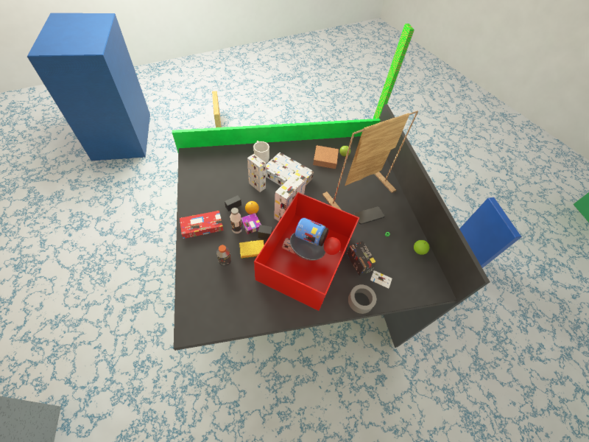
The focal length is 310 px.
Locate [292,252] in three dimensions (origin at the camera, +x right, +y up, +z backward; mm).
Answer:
(-8, -141, -1409)

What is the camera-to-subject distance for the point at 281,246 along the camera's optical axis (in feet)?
4.764

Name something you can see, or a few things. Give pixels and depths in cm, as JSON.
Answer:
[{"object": "bottle", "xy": [224, 255], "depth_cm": 131.0}, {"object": "box", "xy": [286, 169], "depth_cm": 165.7}]

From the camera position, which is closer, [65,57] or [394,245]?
[394,245]

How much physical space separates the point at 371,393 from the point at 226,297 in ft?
3.835

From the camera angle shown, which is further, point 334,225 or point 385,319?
point 385,319

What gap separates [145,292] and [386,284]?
1.589 metres

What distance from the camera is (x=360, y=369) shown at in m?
1.935

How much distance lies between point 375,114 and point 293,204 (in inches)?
56.50

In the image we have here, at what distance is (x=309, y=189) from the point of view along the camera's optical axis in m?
1.669

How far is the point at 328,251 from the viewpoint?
1312mm

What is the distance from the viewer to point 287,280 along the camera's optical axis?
120.5 cm

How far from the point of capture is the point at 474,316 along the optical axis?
2.192 meters

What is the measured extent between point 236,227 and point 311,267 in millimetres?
386

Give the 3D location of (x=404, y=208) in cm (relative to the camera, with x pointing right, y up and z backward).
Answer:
(57.7, 6.4, -164.5)

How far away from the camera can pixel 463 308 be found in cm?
222.0

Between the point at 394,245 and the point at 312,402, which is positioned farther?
the point at 312,402

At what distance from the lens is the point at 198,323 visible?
1228 mm
